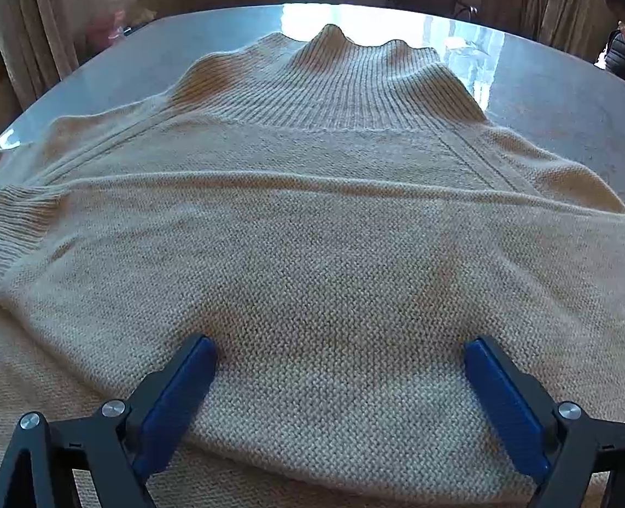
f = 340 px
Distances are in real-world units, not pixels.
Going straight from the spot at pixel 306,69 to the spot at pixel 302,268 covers two hundred five millimetres.
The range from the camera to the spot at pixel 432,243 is one hundred thirty-five millimetres.
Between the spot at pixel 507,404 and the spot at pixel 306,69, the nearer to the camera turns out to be the spot at pixel 507,404.
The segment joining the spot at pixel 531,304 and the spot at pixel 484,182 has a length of eighty millimetres.
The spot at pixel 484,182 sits one hundred sixty-two millimetres from the camera.
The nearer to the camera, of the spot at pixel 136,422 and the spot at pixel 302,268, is the spot at pixel 136,422.
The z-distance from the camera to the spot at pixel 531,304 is one hundred eleven millimetres.
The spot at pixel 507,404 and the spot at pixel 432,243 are seventy-six millimetres apart.
